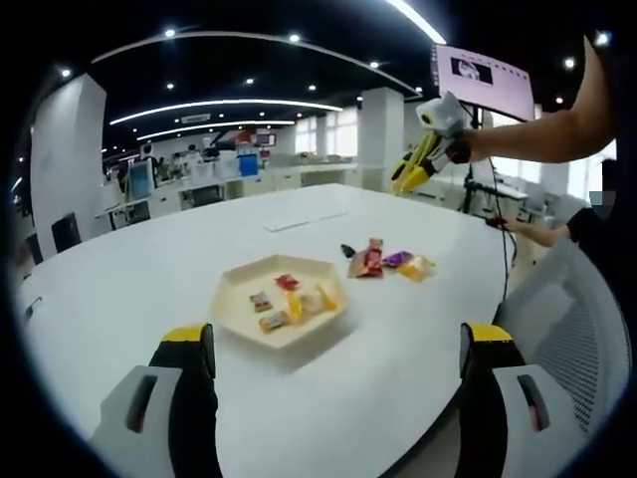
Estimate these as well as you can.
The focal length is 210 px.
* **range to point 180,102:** 3.3 m
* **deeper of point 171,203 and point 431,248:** point 171,203
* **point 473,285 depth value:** 0.3 m
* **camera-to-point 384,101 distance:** 3.7 m
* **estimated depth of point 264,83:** 3.6 m
